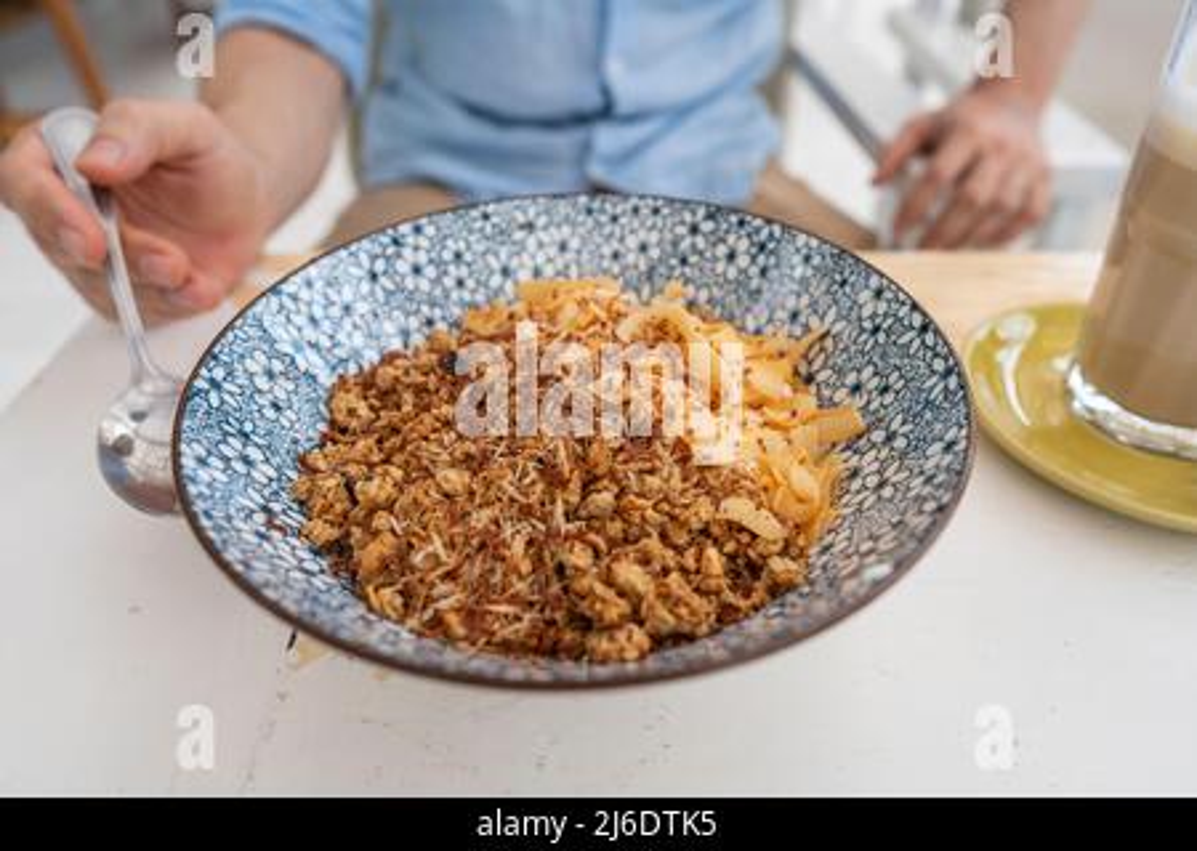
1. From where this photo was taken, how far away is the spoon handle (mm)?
about 492 mm
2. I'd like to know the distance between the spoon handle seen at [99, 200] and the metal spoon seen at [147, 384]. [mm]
about 64 mm
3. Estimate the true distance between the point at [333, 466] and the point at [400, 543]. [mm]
about 43 mm
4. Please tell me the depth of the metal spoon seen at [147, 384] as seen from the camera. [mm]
about 481 mm
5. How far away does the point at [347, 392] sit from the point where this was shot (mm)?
about 453 mm
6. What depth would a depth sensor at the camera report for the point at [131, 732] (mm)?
about 393 mm
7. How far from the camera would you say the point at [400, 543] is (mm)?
about 394 mm
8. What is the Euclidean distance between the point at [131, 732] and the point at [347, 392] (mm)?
about 117 mm
